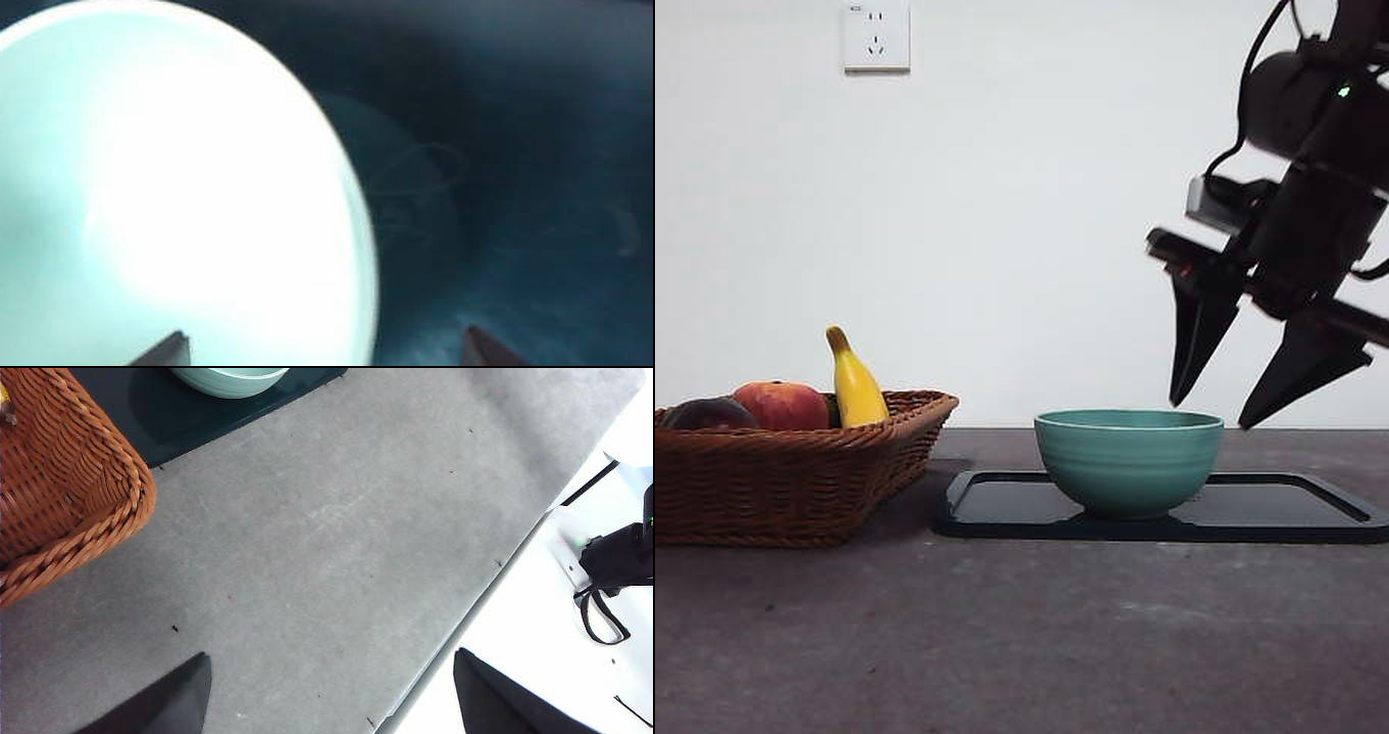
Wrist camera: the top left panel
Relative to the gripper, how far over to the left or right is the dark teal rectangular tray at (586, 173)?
Right 64 mm.

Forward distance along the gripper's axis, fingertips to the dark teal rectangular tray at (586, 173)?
Approximately 54 mm.

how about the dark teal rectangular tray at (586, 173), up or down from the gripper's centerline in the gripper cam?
Up.

